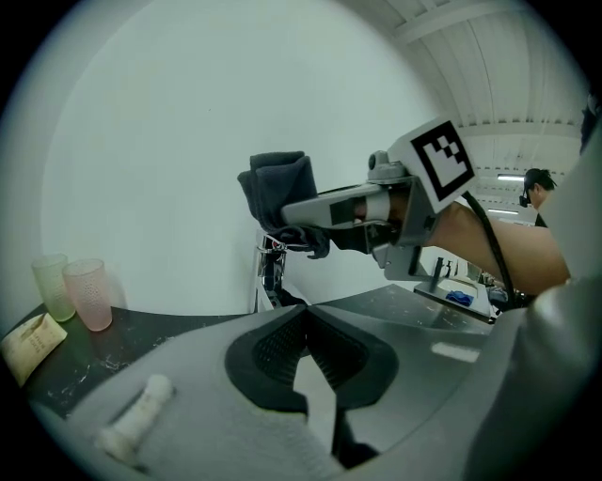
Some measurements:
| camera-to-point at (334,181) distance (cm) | 31.6 |
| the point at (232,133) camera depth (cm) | 20.2 |
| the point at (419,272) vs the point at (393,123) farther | point at (393,123) |
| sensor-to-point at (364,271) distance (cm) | 41.0 |
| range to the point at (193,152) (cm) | 17.8 |
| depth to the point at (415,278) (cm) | 12.9 |
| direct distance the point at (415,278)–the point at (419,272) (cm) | 0.9 |
